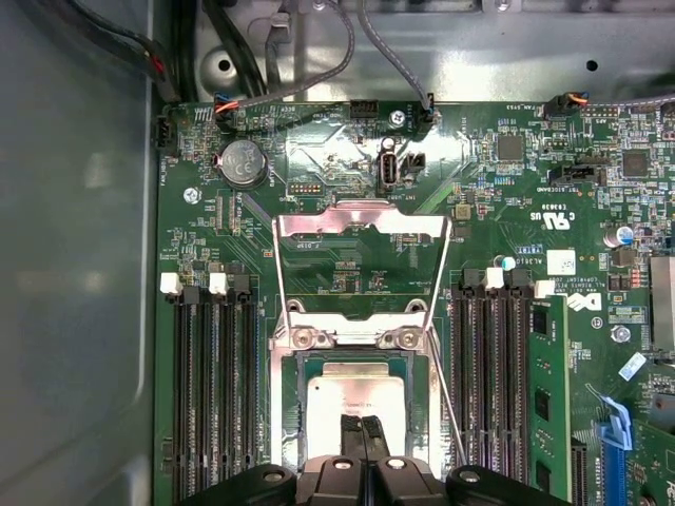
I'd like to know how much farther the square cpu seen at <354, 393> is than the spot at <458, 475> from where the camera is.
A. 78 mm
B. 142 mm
A

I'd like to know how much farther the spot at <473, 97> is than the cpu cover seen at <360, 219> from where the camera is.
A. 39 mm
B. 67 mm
B

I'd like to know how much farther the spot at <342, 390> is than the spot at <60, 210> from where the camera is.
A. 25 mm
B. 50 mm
B

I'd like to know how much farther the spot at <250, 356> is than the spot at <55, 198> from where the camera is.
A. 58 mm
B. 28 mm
A

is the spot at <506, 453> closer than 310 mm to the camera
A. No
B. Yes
B

